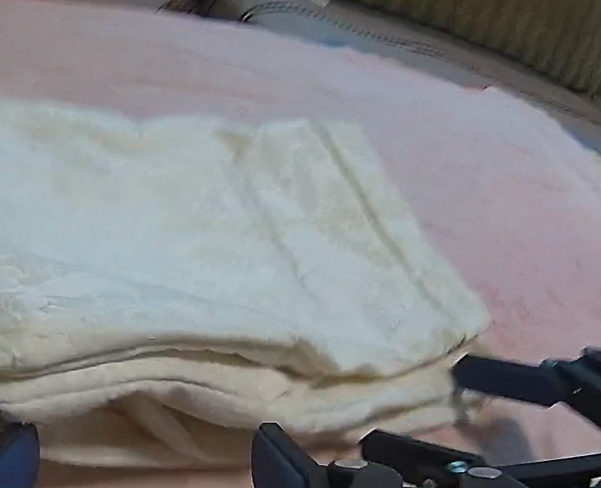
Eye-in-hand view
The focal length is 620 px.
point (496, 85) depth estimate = 151.2cm
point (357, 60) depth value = 76.5cm
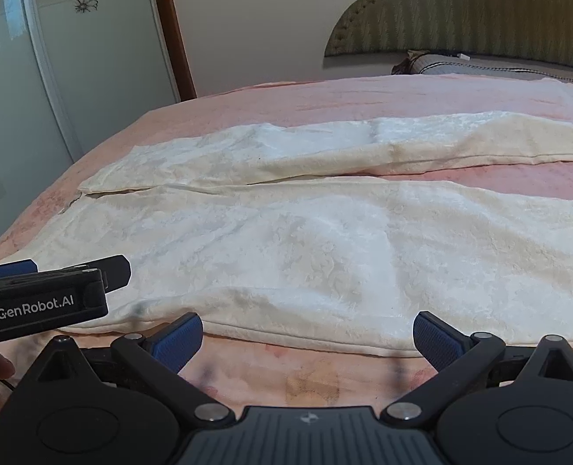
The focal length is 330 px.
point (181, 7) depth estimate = 122.2cm
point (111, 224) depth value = 30.5cm
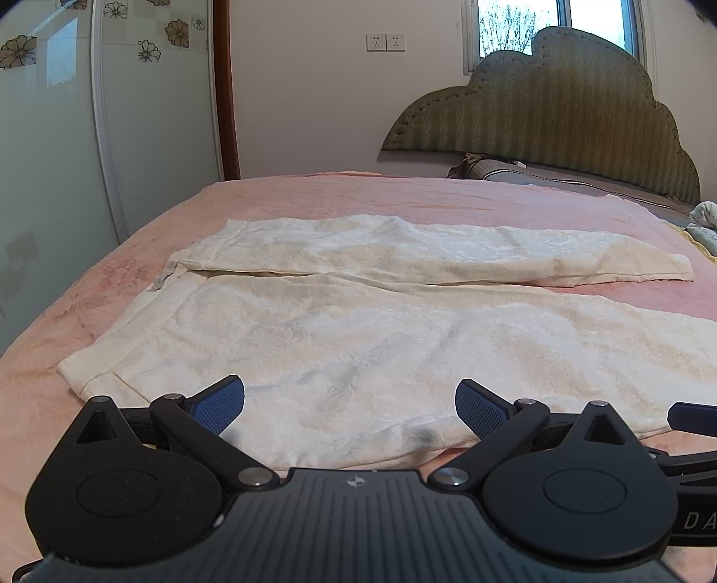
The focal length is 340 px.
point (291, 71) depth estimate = 117.9cm
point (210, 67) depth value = 108.6cm
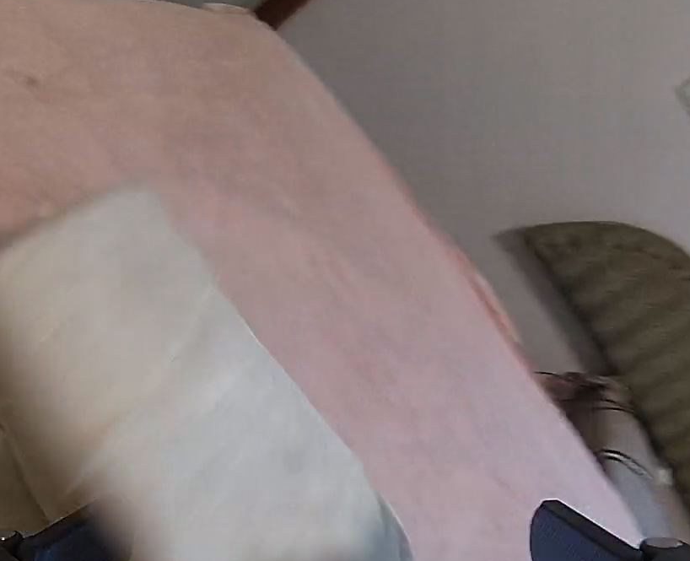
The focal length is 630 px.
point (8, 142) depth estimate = 20.3cm
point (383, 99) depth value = 130.3cm
